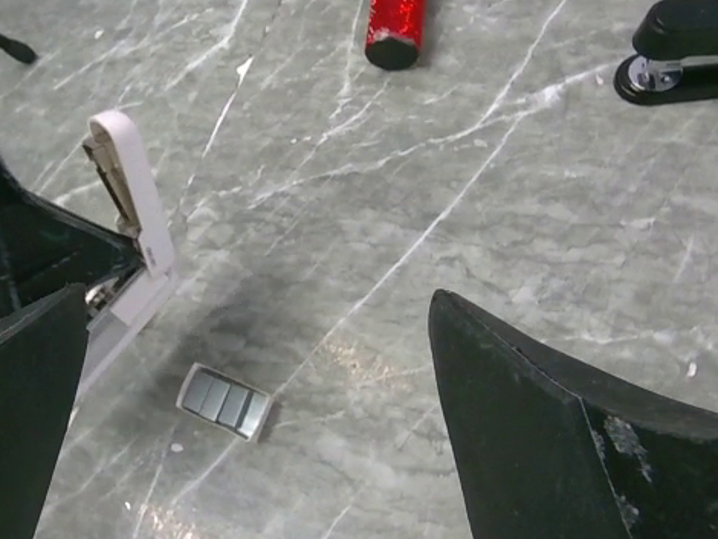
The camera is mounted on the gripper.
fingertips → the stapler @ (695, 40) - 12.3 in.
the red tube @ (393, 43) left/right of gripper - Right.
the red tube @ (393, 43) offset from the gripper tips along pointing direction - 11.1 in.
